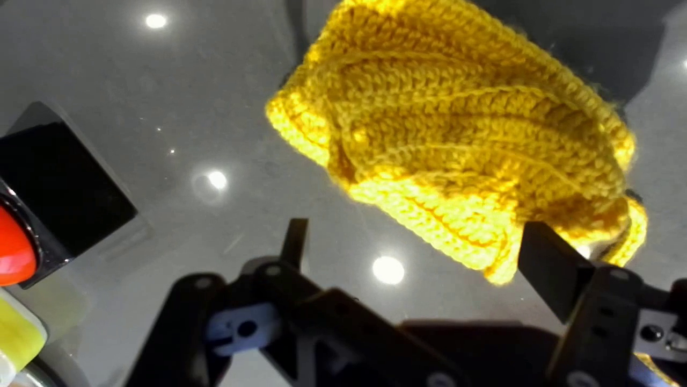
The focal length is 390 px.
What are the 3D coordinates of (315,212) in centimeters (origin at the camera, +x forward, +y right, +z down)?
(31.0, -2.2, 1.5)

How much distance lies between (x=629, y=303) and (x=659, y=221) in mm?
187

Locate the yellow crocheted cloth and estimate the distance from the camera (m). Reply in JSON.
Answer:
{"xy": [467, 123], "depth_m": 0.172}

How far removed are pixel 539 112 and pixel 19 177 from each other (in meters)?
0.354

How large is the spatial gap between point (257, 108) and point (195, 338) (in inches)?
8.61

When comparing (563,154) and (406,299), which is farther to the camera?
(406,299)

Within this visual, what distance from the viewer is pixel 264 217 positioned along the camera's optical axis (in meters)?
0.328

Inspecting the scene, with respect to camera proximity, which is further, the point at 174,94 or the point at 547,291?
the point at 174,94

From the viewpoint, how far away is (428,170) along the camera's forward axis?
17.3cm

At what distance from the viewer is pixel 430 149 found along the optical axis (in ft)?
0.565

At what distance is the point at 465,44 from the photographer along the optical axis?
17.9cm

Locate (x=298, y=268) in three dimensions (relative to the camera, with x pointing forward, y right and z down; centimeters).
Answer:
(12.7, -1.5, 2.4)

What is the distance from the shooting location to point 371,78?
17.1 cm

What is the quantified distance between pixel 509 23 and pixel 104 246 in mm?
420

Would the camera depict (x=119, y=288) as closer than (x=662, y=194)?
No

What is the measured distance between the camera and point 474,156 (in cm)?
17.2

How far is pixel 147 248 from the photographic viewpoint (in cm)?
39.2

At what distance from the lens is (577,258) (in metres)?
0.127
